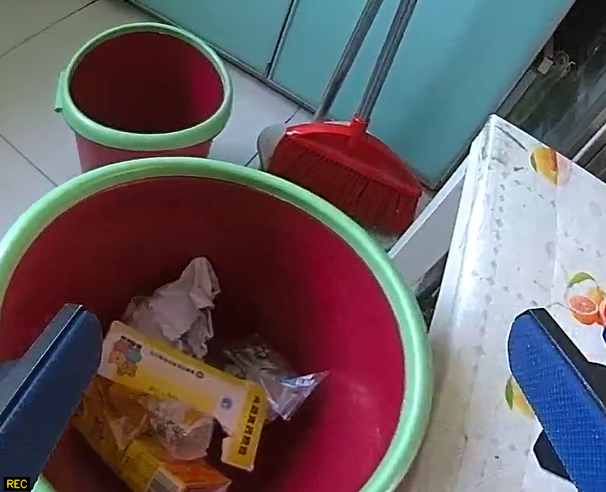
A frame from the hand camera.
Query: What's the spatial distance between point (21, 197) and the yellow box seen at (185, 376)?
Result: Around 0.573 m.
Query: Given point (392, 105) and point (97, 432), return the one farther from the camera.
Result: Point (392, 105) is farther.
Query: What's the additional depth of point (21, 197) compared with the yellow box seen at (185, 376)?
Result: It's 0.377 m deeper.
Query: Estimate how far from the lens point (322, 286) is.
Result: 0.351 m, roughly.
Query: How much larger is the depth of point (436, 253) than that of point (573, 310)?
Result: It's 0.240 m deeper.
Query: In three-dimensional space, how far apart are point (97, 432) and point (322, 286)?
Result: Looks like 0.215 m.
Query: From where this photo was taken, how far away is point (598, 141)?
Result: It's roughly 0.510 m from the lens.
